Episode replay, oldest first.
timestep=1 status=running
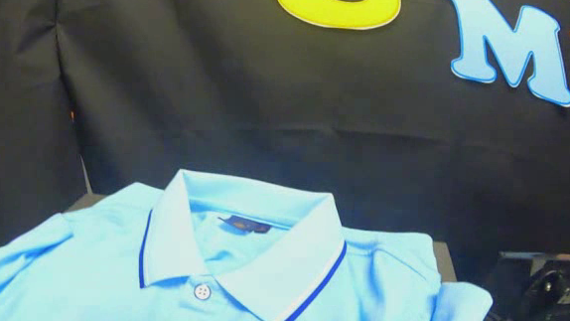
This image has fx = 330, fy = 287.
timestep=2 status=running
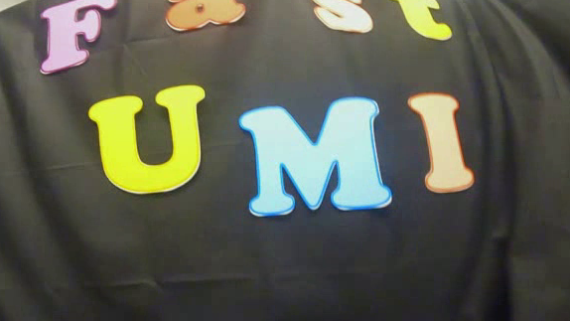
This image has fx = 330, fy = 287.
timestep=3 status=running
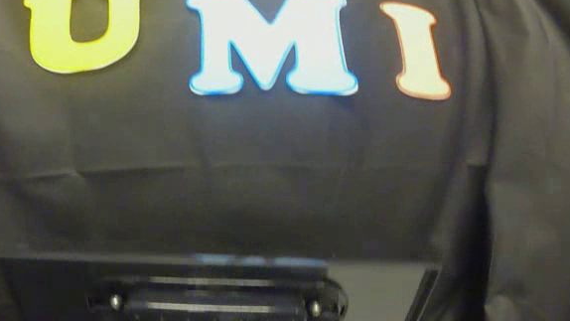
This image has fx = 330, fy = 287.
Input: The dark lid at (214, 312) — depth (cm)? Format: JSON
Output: {"answer_cm": 20.5}
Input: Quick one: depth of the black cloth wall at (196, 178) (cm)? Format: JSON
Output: {"answer_cm": 69.8}
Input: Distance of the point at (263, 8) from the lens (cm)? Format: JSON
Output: {"answer_cm": 66.1}
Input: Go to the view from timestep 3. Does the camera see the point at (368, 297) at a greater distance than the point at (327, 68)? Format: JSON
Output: {"answer": false}
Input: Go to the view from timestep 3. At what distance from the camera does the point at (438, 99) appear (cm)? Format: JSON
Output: {"answer_cm": 74.3}
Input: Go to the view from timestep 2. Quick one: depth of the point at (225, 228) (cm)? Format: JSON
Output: {"answer_cm": 80.5}
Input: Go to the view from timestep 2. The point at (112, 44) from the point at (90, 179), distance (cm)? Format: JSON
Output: {"answer_cm": 48.9}
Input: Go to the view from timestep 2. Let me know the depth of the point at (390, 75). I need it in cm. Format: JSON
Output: {"answer_cm": 84.4}
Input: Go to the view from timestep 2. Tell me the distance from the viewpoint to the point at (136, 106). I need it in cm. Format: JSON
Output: {"answer_cm": 83.6}
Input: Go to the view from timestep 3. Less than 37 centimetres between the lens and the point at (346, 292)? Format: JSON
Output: {"answer": true}
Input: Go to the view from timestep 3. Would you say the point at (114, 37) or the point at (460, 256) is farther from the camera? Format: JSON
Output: {"answer": "point at (460, 256)"}
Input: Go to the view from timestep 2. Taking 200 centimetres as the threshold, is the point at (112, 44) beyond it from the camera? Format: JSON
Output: {"answer": false}
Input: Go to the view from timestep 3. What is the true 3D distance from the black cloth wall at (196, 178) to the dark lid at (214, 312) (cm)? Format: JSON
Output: {"answer_cm": 52.2}
